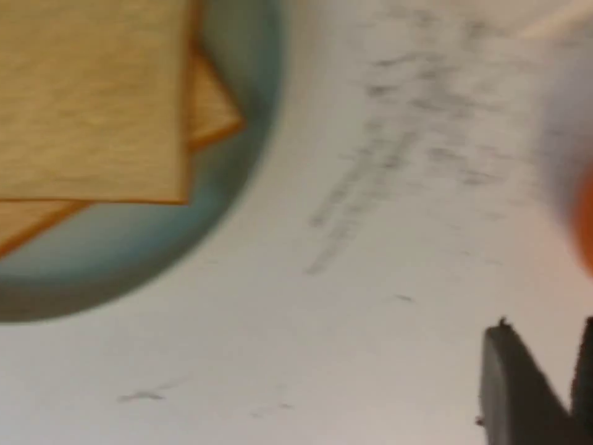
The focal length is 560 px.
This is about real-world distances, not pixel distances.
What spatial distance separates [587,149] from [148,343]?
23.2 cm

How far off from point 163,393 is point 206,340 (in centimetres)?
3.0

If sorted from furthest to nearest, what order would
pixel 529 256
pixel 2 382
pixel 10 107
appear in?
pixel 529 256 > pixel 2 382 > pixel 10 107

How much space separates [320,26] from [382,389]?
17.4 centimetres

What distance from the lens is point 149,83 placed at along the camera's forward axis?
0.698 feet

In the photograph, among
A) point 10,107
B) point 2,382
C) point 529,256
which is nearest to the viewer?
point 10,107

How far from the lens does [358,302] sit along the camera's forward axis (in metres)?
0.267

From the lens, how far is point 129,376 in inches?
10.07

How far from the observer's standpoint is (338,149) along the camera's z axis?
0.261m

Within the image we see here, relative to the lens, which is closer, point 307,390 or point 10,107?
point 10,107

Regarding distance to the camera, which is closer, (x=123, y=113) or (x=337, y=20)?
(x=123, y=113)

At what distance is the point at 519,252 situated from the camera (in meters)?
0.276

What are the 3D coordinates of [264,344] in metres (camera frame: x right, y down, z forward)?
(-0.015, 0.057, 0.263)

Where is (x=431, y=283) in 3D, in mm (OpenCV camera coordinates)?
(66, 30, 271)

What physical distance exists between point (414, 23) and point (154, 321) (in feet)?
0.593

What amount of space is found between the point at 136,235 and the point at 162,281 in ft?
0.079

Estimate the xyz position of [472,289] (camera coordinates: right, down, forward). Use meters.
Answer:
(0.087, 0.033, 0.274)

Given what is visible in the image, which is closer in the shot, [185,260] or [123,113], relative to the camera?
[123,113]

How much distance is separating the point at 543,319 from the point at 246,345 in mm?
151

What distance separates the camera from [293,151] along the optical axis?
258 millimetres

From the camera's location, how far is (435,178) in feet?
0.877

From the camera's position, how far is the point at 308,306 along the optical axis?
0.264m

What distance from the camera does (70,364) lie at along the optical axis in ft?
0.828
